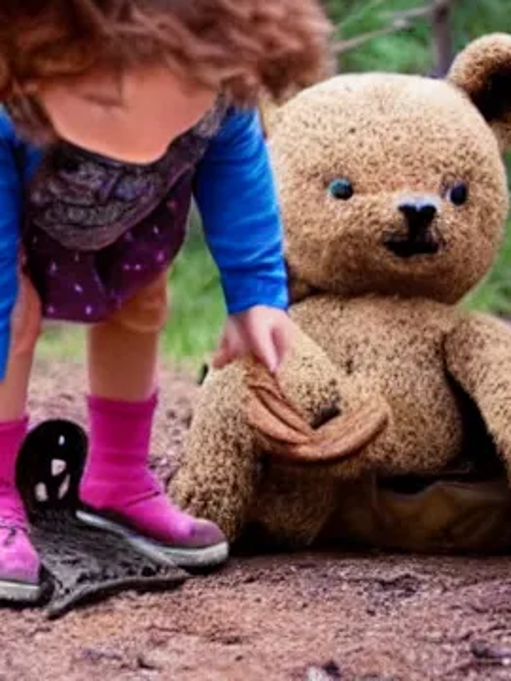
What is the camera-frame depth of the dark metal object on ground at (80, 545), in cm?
227.1
